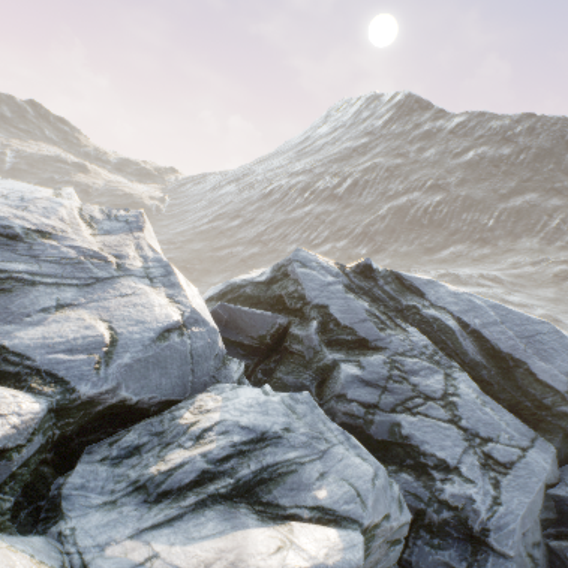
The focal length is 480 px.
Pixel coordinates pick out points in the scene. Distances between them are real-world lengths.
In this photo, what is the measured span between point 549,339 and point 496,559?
9124 mm

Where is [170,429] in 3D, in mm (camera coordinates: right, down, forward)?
(-2558, 3279, 10345)

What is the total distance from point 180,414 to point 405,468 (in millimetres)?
6056

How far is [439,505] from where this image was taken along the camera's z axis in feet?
37.6

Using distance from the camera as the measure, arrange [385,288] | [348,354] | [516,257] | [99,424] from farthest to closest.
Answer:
1. [516,257]
2. [385,288]
3. [348,354]
4. [99,424]

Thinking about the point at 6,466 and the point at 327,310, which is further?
the point at 327,310

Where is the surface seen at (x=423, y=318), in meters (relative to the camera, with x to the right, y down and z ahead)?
(4.90, 1.31, 17.26)

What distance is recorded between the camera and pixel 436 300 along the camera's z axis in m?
17.8

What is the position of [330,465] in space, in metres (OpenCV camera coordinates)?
(0.99, 3.95, 10.13)

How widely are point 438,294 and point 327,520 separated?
1129 cm

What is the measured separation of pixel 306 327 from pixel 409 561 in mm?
7650

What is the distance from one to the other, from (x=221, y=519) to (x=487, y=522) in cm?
676

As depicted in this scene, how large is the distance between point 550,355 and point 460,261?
198 ft

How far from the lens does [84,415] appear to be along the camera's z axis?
370 inches

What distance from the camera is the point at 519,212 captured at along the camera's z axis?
81.0 metres

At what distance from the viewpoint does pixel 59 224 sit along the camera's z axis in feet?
47.8

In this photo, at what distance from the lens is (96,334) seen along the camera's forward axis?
10823mm

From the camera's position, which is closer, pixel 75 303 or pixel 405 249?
pixel 75 303

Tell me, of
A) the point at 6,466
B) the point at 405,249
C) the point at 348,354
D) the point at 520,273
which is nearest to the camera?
the point at 6,466

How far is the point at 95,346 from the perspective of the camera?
34.1ft

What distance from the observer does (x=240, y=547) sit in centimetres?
757

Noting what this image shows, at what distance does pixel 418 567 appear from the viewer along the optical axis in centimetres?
1113

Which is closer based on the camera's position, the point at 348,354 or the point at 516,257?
the point at 348,354
